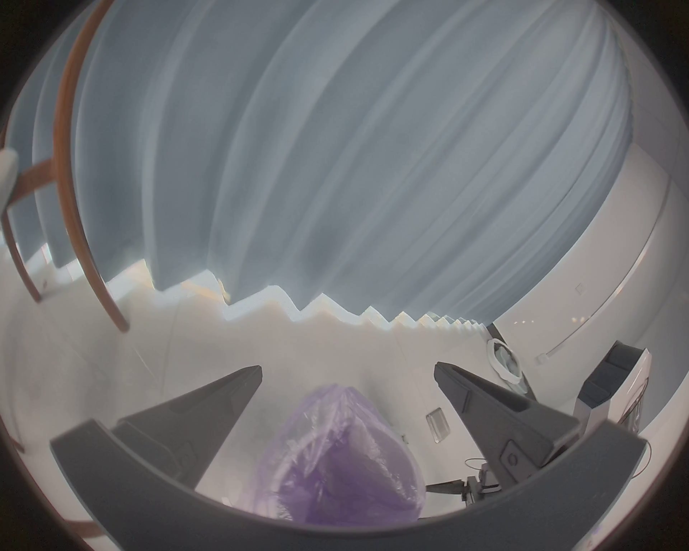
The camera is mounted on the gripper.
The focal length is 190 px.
Hey, which is nearer the camera, the spot at pixel (417, 373) or the spot at pixel (468, 201)?

The spot at pixel (468, 201).

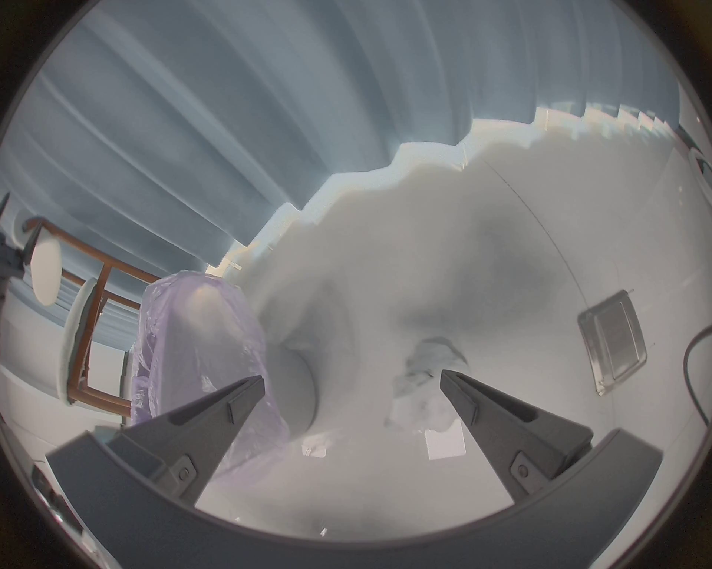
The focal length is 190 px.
Hey, which is nearer the camera, the spot at pixel (512, 338) or the spot at pixel (366, 329)?

The spot at pixel (512, 338).

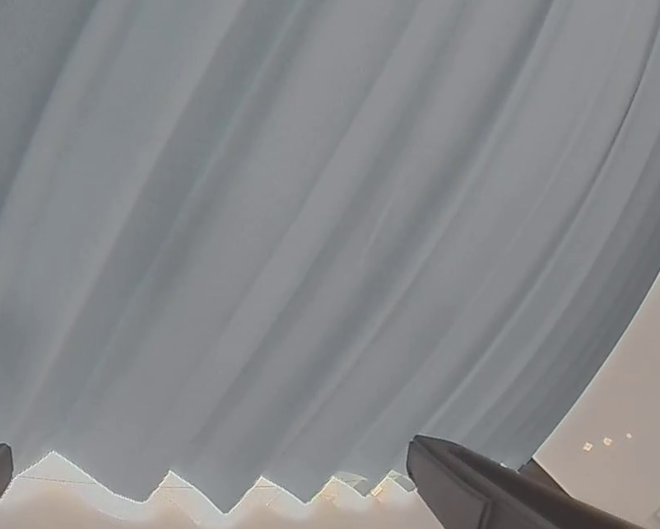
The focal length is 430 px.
Hey, which is nearer the camera, the spot at pixel (582, 150) or the spot at pixel (79, 193)?

The spot at pixel (79, 193).

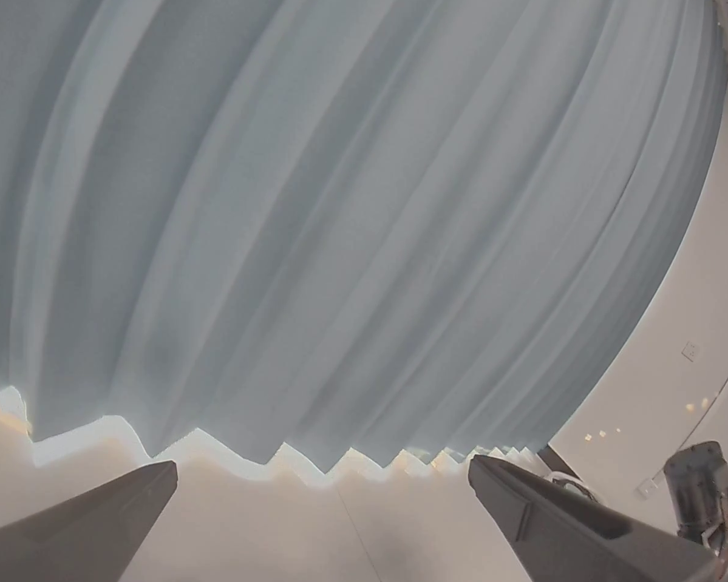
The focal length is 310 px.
Hey, which is nearer the camera, the spot at pixel (325, 536) or the spot at pixel (455, 448)?

The spot at pixel (325, 536).

